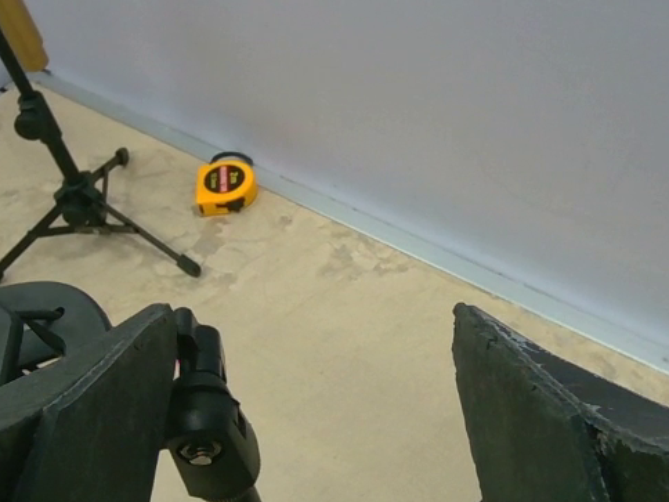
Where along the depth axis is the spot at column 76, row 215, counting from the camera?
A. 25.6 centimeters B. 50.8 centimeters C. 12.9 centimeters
B
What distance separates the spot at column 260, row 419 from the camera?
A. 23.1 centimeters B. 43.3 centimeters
B
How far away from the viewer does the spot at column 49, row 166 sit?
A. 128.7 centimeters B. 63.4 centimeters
B
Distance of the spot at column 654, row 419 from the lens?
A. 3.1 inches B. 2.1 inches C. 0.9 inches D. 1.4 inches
A
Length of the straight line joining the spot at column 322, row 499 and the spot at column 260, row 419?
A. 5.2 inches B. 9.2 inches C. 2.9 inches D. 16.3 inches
C
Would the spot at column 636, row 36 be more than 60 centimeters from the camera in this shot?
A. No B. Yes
A
